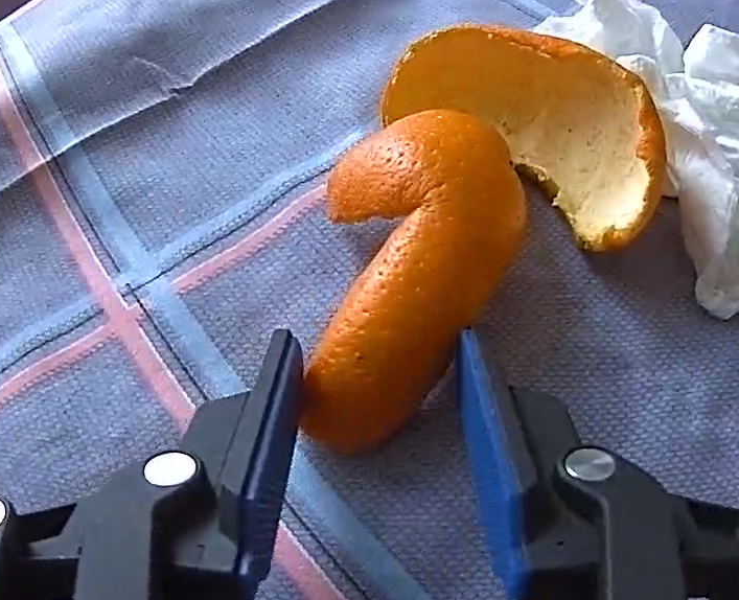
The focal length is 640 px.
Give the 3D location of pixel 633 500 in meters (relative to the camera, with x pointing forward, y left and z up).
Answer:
(0.074, -0.033, -0.027)

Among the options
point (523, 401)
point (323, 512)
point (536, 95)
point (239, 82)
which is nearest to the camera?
point (523, 401)

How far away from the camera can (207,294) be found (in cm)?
15.1

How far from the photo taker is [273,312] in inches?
5.86

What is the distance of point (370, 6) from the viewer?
20.7 cm

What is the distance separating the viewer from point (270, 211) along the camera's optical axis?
163 mm

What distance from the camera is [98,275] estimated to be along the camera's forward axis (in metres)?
0.156

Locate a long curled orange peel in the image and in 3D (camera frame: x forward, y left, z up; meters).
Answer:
[424,280], at (0.121, -0.010, 0.004)

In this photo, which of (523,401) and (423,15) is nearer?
(523,401)

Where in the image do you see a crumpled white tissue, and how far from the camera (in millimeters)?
(728, 144), 147 millimeters

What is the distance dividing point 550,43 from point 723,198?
0.189ft

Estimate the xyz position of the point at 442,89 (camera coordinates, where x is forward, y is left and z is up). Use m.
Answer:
(0.159, -0.019, 0.054)

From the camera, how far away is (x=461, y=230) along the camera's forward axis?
4.89 inches

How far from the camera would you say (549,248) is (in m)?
0.153

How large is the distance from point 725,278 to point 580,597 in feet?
0.313

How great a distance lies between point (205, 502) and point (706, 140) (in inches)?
5.34

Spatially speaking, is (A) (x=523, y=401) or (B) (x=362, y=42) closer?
(A) (x=523, y=401)

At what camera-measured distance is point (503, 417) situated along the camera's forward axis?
0.095 m

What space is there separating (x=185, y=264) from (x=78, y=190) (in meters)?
0.044
